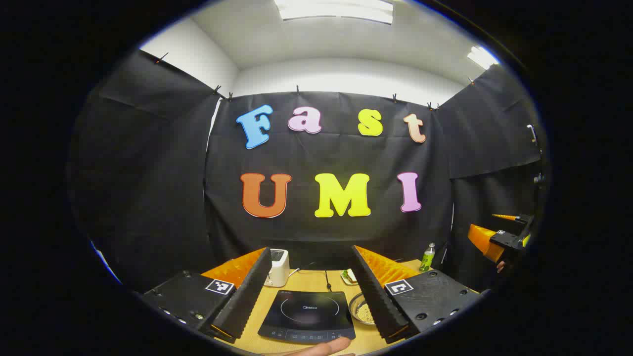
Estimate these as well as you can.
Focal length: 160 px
<question>Distance between point column 337, row 127 and the white toaster seen at column 277, row 267 please</question>
<answer>95.7cm.</answer>
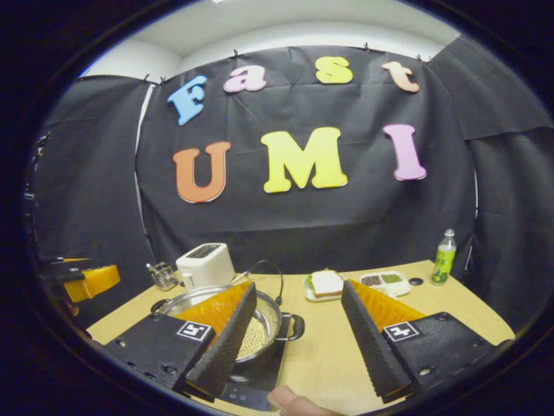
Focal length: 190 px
<question>Distance between the green bottle seen at column 444, row 266 and the grain tray seen at column 382, row 281 please</question>
<answer>21.9cm.</answer>
